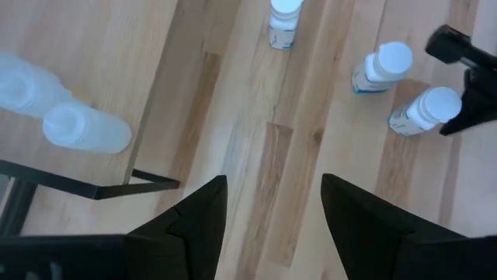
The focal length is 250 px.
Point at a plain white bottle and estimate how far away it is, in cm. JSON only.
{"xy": [80, 127], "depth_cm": 17.7}
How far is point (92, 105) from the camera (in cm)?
23.5
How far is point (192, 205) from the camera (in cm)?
7.5
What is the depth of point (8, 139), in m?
0.24
